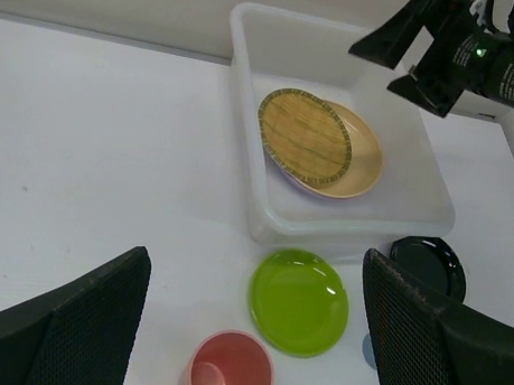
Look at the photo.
How far does the TCP still need to travel forward to reach the level of the red cup? In meters, please. -> 0.086 m
What lateral correction lines the TCP up with the red cup? In meters, please. -> left: 0.045 m
